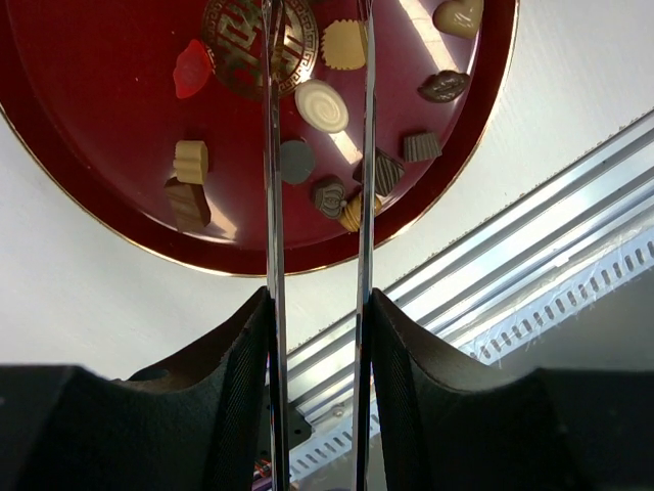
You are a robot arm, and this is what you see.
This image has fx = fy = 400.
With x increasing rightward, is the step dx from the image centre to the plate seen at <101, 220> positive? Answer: no
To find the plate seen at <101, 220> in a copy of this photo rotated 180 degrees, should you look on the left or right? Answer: right
